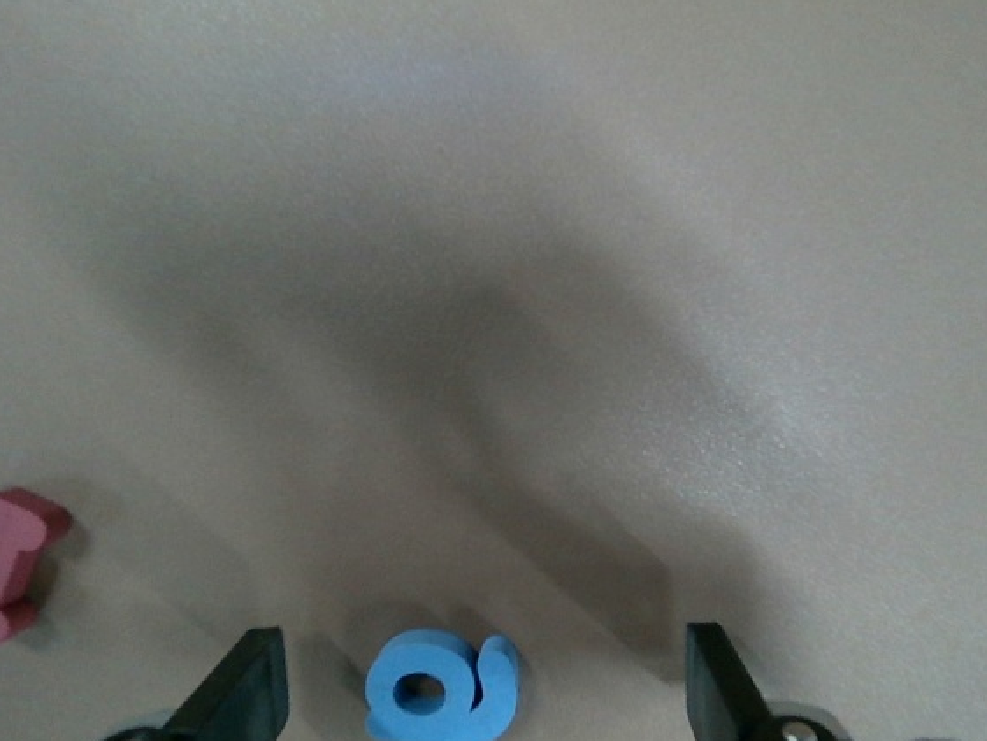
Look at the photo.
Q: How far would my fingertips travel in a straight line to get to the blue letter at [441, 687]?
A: The fingertips are 17 mm from the blue letter at [441, 687].
